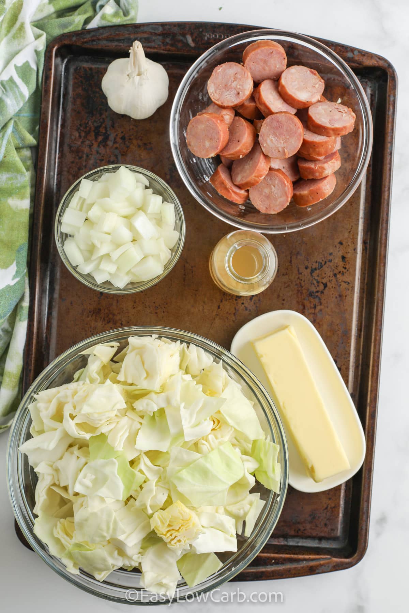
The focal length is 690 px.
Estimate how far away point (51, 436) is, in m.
0.470
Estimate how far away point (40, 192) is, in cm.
55.8
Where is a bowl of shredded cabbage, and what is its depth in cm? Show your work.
Pixel: (147, 466)
Opposite edges: (10, 449), (287, 484)
Size in the image = sqrt((287 - 10)**2 + (484 - 449)**2) = 279 px
True size ~ 19.2 cm
Depth = focal length * true size / size in the image = 690 * 19.2 / 279 = 47.5 cm
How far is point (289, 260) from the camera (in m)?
0.572
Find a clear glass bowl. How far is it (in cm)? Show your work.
Pixel: (119, 576)
Opposite edges: (9, 453), (286, 488)
Size in the image = sqrt((286 - 9)**2 + (488 - 453)**2) = 279 px
True size ~ 20.9 cm
Depth = focal length * true size / size in the image = 690 * 20.9 / 279 = 51.7 cm
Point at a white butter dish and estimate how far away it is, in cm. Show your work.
Pixel: (325, 389)
Opposite edges: (270, 312), (349, 478)
Size in the image = sqrt((349 - 270)**2 + (478 - 312)**2) = 184 px
True size ~ 15.2 cm
Depth = focal length * true size / size in the image = 690 * 15.2 / 184 = 57.0 cm
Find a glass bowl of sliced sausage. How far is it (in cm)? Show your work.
Pixel: (271, 130)
Opposite edges: (207, 51), (335, 209)
Size in the image = sqrt((335 - 207)**2 + (209 - 51)**2) = 203 px
True size ~ 15.8 cm
Depth = focal length * true size / size in the image = 690 * 15.8 / 203 = 53.7 cm
